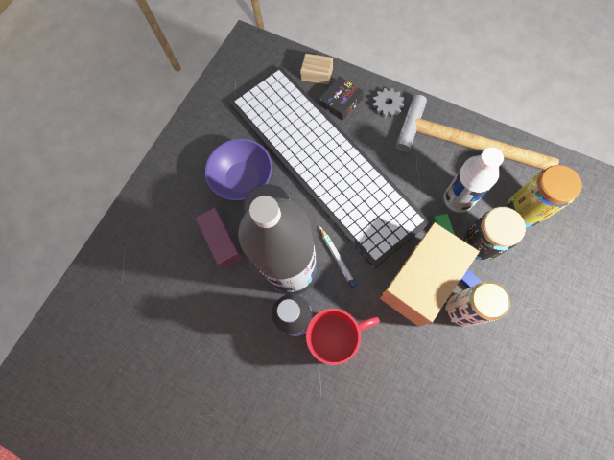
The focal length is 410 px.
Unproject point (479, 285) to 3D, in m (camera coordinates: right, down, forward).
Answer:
(0.235, 0.075, 0.555)

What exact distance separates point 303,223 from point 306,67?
0.446 m

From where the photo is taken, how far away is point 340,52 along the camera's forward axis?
1619 mm

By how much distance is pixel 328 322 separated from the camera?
0.677 metres

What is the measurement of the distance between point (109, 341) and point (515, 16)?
1.817 m

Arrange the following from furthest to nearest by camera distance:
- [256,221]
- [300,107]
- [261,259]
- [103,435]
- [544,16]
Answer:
[544,16]
[300,107]
[103,435]
[261,259]
[256,221]

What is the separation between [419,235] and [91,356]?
23.62 inches

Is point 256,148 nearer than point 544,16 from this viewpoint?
Yes

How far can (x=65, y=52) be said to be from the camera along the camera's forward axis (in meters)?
1.701

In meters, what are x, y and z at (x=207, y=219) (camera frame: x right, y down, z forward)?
(-0.172, -0.017, 0.706)

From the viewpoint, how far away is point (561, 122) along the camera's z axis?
1.472 meters

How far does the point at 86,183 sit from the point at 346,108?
1.163 metres

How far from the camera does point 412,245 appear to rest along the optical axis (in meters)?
0.711

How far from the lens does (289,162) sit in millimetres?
754

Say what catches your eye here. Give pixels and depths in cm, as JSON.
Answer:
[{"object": "gear", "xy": [386, 107], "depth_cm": 77.9}, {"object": "bottle", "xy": [279, 243], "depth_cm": 45.0}, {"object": "block", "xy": [218, 238], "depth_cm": 69.5}, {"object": "hammer", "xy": [463, 138], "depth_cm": 74.0}]

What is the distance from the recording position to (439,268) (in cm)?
60.2

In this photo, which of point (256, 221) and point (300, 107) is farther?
point (300, 107)

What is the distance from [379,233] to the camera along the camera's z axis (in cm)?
70.7
